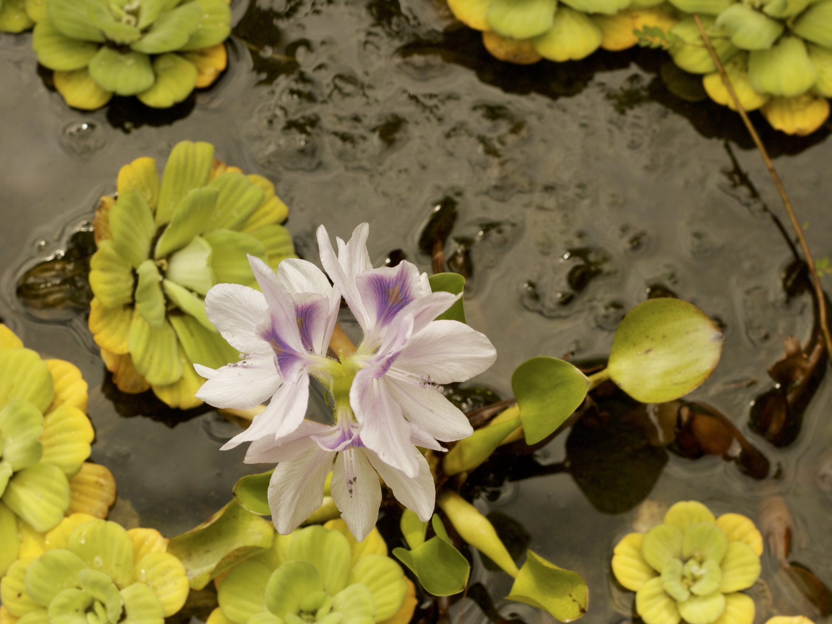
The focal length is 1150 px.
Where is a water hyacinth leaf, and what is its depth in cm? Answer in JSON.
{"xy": [664, 350], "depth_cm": 45.0}
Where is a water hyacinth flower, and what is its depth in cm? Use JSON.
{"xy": [354, 382], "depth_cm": 34.8}
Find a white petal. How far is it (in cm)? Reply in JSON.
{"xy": [382, 422], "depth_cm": 35.5}
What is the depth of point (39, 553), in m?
0.482
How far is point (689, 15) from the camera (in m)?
0.542
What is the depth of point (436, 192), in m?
0.532
